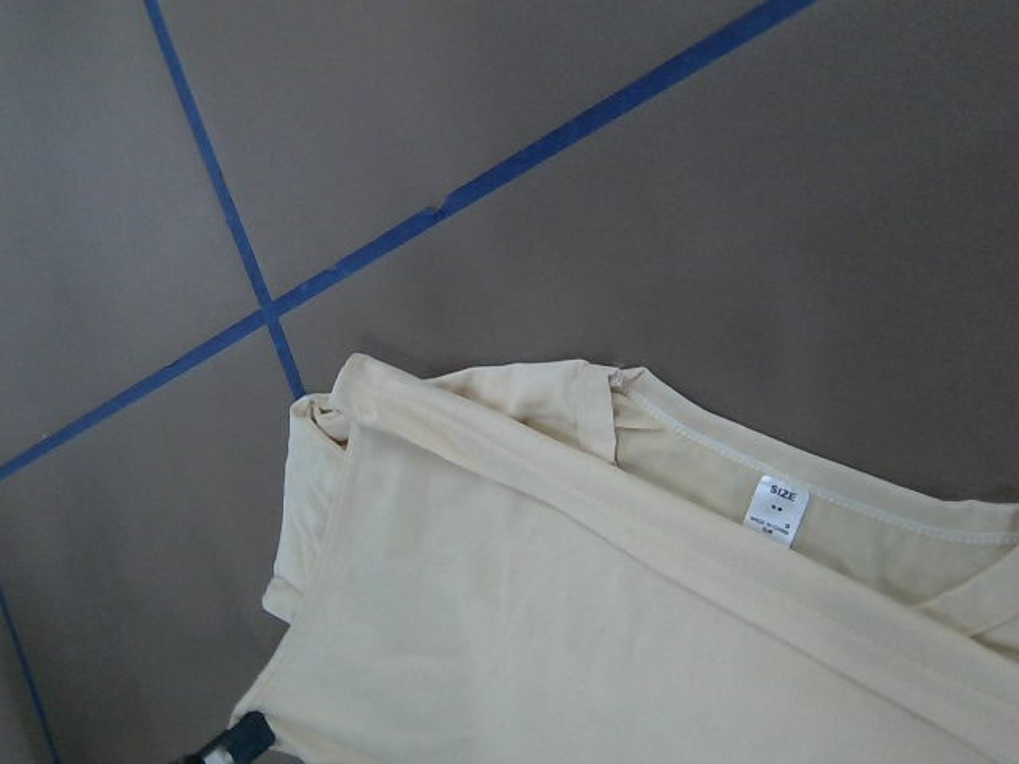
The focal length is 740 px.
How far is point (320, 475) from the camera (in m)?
0.409
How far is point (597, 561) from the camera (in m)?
0.345
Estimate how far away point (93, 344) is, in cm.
51.1
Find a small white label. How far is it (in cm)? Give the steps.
Pixel: (776, 508)
Edges: (766, 533), (786, 485)
Size in pixels = sqrt((786 - 766)^2 + (533 - 485)^2) = 52 px
Actual size: about 2.3 cm
Depth = focal length * actual size / size in pixels = 740 * 2.3 / 52 = 32.7 cm
